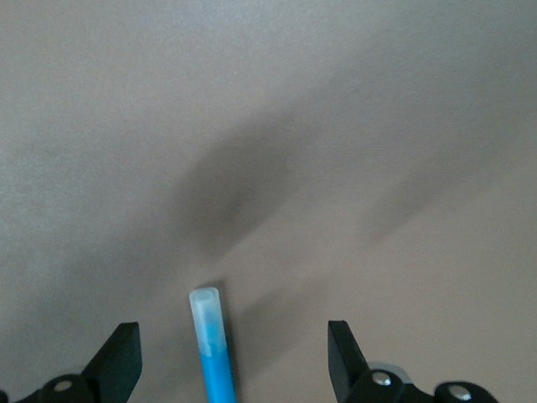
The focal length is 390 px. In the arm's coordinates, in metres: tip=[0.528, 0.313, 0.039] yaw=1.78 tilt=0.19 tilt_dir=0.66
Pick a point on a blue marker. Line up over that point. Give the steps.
Blue marker: pixel (204, 299)
Going straight down, the gripper lands at: (231, 281)
Offset right in the picture ~ -0.014 m
Offset up in the picture ~ -0.006 m
Picture right, in the arm's axes = (cos(yaw), sin(yaw)) = (cos(1.78), sin(1.78)) = (-0.208, 0.978)
Picture up, in the arm's axes = (-sin(yaw), cos(yaw)) = (-0.978, -0.208)
Move = offset right * picture right + offset up * picture up = -0.014 * (-0.208, 0.978) + (-0.006) * (-0.978, -0.208) = (0.009, -0.012) m
New position = tip + move = (0.528, 0.313) + (0.009, -0.012) = (0.537, 0.301) m
Distance to move = sqrt(0.009**2 + (-0.012)**2) = 0.015 m
Lined up before moving (within 0.02 m)? 0.015 < 0.02, so yes
